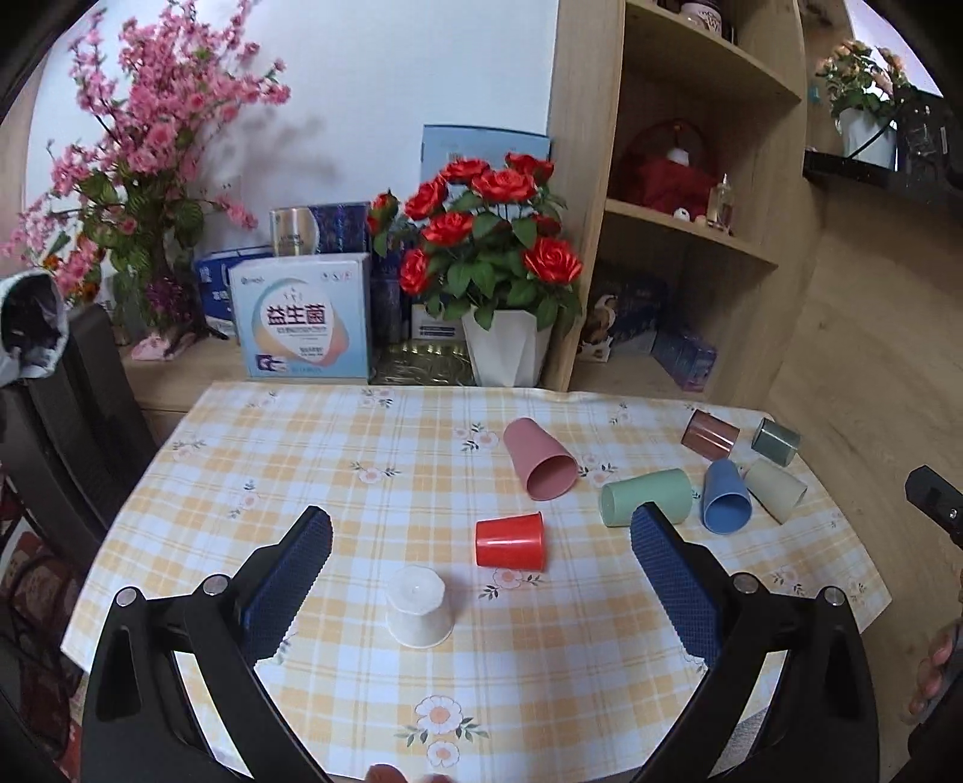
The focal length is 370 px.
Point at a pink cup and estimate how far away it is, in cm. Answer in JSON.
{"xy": [539, 458], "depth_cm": 42.1}
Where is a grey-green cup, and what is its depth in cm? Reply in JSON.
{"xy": [776, 440], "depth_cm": 52.7}
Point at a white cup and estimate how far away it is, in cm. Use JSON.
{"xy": [418, 605], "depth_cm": 26.1}
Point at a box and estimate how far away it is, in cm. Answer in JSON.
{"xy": [304, 316], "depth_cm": 61.8}
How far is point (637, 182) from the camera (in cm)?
64.6
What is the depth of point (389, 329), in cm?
79.9
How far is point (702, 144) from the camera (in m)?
0.618
